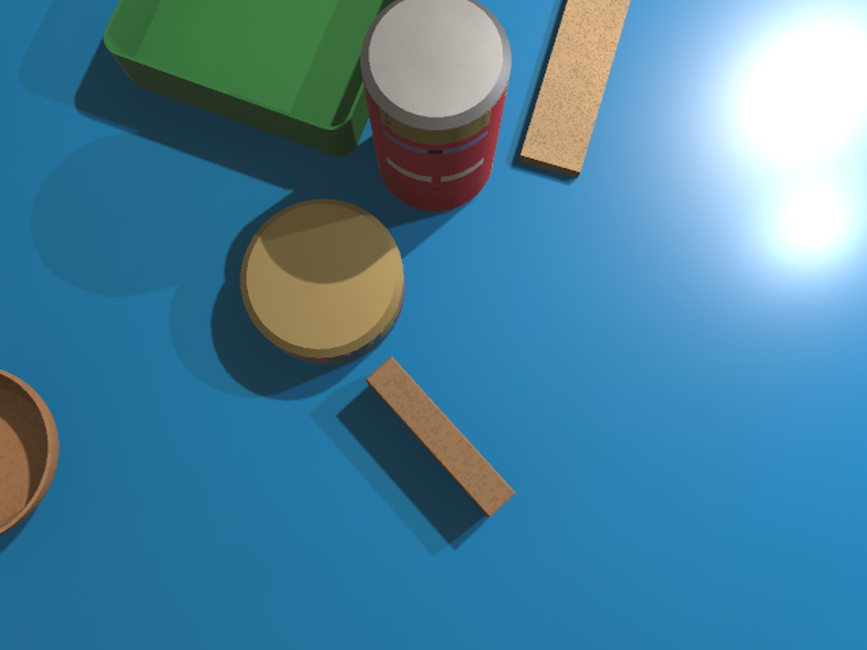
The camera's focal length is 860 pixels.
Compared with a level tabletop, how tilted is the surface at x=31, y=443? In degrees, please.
0 degrees
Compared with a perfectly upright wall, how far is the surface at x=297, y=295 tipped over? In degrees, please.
90 degrees
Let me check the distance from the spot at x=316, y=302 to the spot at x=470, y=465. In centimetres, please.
11 cm
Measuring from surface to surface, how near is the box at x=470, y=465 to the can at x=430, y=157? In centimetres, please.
9 cm
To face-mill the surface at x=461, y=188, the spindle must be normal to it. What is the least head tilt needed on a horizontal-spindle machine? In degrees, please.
0 degrees
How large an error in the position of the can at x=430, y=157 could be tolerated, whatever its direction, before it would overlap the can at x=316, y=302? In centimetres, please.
2 cm
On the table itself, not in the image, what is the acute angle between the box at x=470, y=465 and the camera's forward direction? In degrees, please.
42 degrees
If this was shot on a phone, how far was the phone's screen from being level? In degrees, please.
10 degrees
